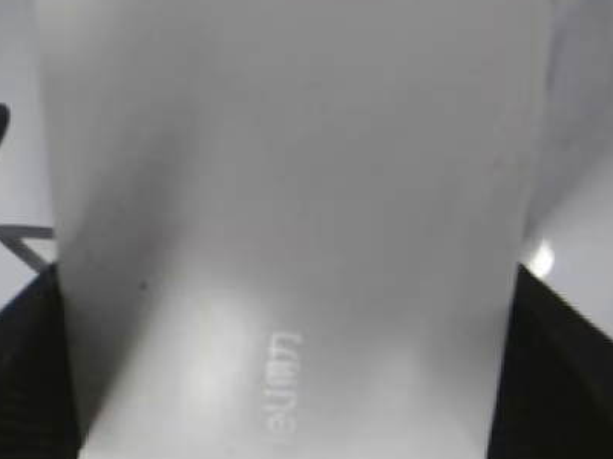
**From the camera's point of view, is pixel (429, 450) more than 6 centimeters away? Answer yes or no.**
yes

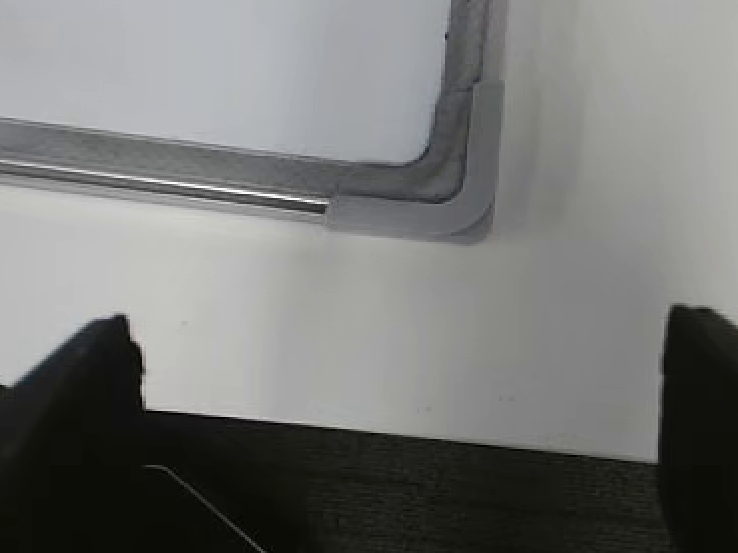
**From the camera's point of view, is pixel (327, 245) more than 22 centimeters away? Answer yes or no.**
yes

